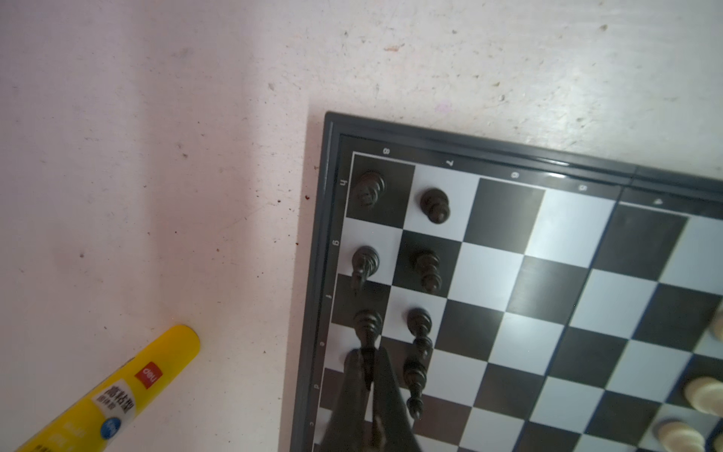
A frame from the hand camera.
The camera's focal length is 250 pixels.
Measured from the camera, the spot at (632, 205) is 10 cm away.
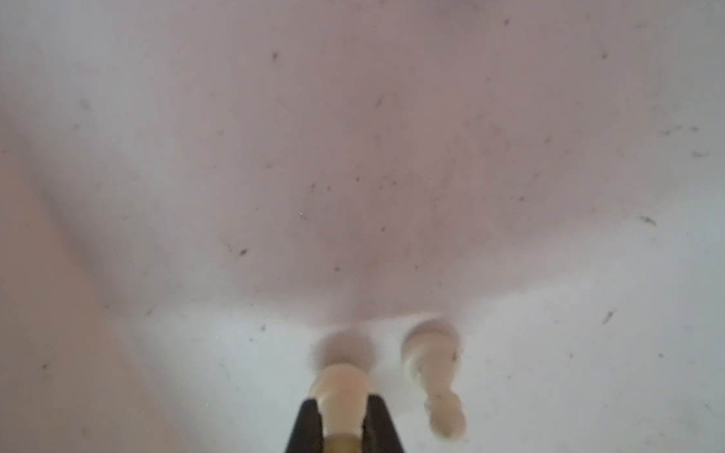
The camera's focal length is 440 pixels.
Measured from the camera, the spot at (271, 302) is 11 cm away.
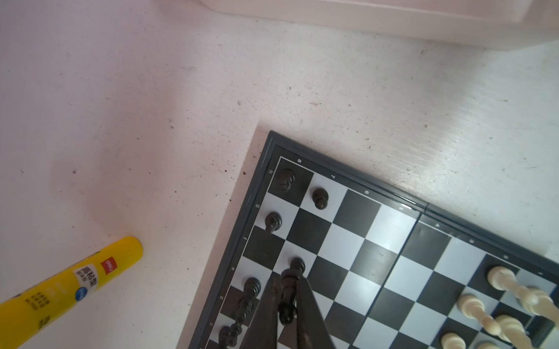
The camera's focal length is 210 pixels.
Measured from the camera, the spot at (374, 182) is 15 cm away.
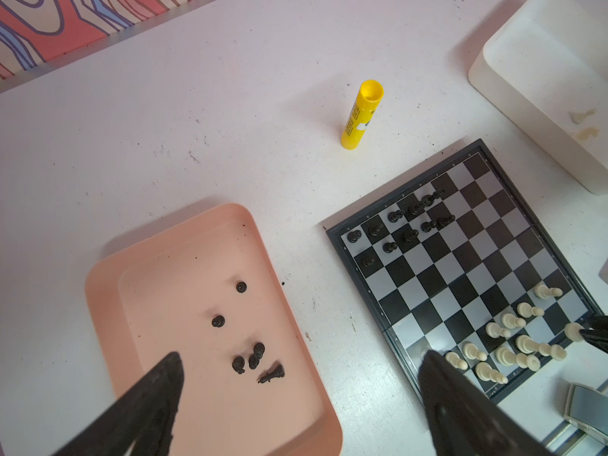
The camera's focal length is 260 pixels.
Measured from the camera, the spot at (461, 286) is 31 cm away.
